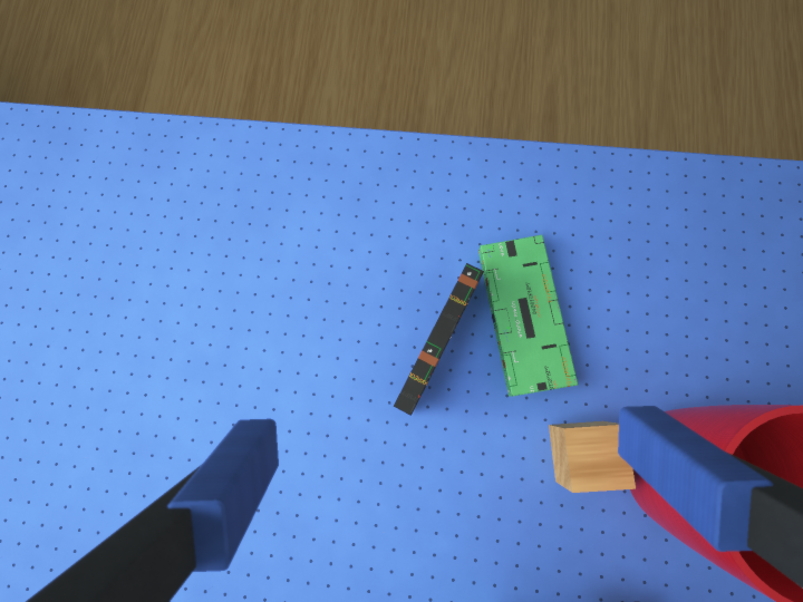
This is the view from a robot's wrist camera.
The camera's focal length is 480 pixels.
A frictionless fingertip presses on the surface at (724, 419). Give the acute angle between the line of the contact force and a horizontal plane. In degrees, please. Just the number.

1

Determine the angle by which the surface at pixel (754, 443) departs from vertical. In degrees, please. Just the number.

5

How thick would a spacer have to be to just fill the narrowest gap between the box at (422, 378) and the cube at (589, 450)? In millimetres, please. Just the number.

96

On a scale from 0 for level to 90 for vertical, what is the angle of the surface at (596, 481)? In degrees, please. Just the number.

0

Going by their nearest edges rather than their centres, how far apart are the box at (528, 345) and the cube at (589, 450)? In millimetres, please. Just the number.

26

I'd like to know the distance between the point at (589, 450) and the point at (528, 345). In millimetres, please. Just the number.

85

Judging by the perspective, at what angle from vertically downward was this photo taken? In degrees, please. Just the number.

11

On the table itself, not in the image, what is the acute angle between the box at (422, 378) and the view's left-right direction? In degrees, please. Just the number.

62

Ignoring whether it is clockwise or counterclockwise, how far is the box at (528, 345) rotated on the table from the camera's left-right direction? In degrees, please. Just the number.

80

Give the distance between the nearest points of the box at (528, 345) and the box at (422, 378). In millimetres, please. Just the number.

8

